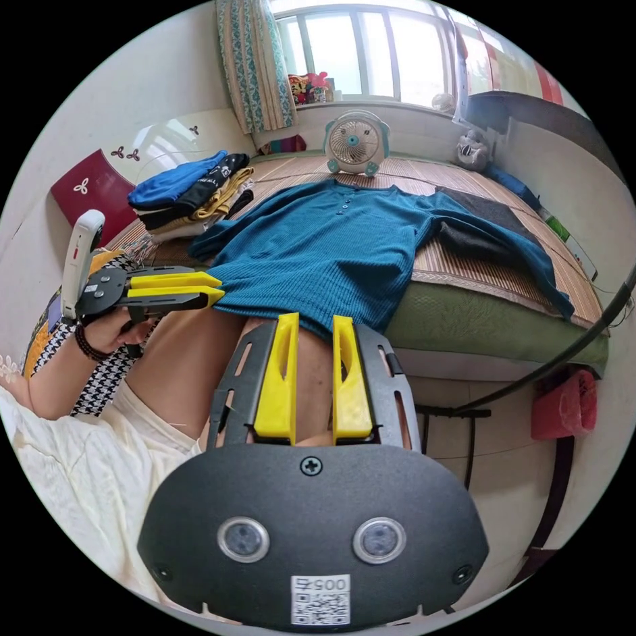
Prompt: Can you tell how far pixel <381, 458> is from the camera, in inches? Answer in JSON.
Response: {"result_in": 1.7}

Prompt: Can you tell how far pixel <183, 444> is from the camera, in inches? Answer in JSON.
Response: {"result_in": 6.9}

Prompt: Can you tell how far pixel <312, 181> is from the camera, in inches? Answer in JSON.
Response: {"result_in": 25.3}

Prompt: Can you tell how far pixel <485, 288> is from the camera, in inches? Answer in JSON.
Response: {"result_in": 10.4}

